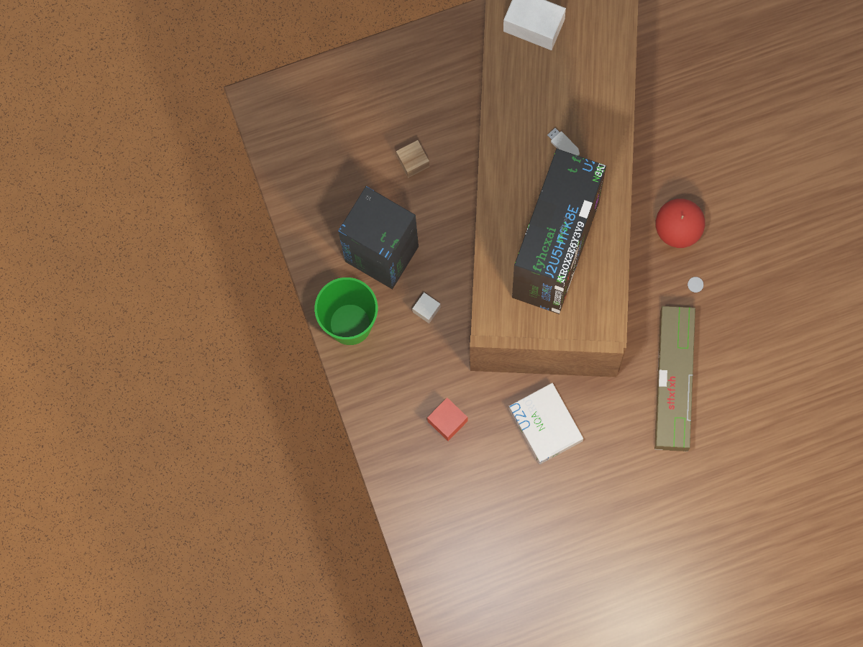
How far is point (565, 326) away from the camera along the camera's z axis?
3.47 metres

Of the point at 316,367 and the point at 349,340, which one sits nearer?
the point at 349,340

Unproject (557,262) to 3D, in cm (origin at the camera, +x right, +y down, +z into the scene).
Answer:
(15.2, -7.3, 327.3)

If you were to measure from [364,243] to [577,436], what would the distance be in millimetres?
395

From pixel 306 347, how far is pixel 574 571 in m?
1.05

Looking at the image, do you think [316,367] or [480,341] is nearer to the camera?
[480,341]

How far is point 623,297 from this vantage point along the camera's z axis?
347.3cm

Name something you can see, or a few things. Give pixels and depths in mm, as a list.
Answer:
- block (535, 21): 3486 mm

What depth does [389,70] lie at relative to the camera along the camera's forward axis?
372.5cm

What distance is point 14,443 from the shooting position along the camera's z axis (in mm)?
4506

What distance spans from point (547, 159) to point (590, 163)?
0.716ft

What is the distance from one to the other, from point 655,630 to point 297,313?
1.17 meters

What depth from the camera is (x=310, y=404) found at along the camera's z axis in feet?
14.80

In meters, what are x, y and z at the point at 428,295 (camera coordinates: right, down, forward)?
(-0.003, -0.037, 3.639)

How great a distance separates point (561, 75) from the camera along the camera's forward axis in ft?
11.58

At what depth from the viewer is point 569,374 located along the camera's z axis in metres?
3.63

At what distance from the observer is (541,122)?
11.539 feet
